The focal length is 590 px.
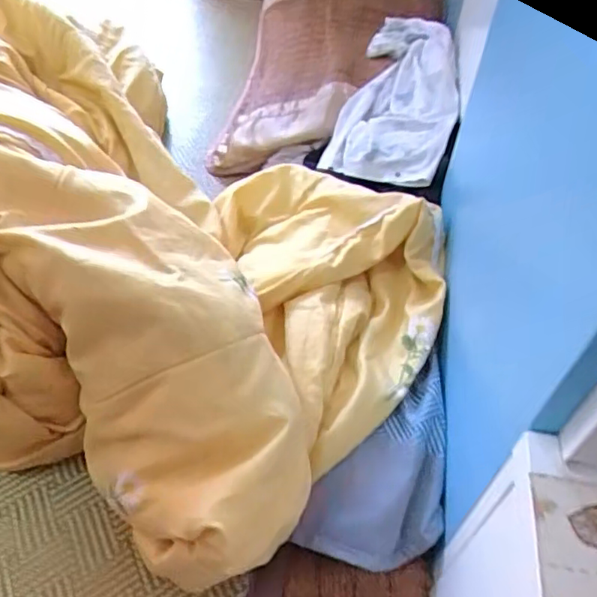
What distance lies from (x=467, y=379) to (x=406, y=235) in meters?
0.161

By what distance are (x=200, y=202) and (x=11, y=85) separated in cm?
22.0

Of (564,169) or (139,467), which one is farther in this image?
(564,169)

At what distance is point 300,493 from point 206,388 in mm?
116

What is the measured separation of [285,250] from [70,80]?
0.301m

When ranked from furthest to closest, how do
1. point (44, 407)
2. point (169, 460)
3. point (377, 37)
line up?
point (377, 37)
point (44, 407)
point (169, 460)

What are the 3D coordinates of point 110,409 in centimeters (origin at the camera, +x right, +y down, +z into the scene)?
(-15.1, 8.9, 47.2)

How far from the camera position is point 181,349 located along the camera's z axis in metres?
0.456

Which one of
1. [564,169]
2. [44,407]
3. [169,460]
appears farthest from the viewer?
[564,169]

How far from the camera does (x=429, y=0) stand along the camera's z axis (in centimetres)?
122.2

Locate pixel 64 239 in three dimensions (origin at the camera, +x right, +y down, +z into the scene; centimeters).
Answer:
(-18.3, -4.6, 45.9)

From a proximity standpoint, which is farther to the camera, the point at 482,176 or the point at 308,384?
the point at 482,176

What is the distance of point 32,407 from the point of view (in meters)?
0.505

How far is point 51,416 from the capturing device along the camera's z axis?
519mm

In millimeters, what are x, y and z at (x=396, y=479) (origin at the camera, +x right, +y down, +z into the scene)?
(86, 160, 518)

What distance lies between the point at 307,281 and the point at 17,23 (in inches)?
16.99

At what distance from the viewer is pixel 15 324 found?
0.473m

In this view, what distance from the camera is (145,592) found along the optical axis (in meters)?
0.509

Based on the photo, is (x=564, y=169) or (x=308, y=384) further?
(x=564, y=169)

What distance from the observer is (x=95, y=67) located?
0.633 metres

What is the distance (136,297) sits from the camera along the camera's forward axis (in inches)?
17.65

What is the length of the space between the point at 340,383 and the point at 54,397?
0.840 ft

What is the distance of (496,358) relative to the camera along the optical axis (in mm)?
683
